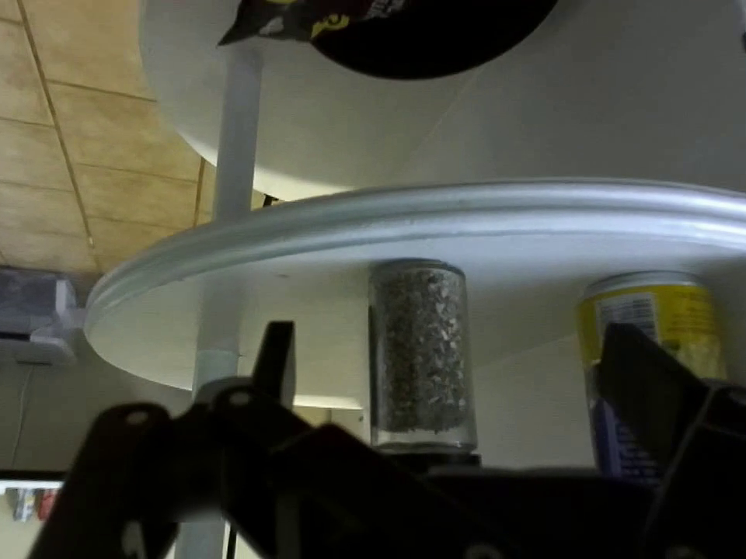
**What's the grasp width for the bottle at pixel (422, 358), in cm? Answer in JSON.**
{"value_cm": 4.1}

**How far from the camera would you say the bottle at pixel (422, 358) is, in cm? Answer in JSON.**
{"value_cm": 22.8}

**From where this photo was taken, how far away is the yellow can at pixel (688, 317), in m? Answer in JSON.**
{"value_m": 0.242}

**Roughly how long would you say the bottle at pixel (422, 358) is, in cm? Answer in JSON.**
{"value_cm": 8.1}

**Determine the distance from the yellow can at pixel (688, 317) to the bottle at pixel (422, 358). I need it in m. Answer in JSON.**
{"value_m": 0.117}

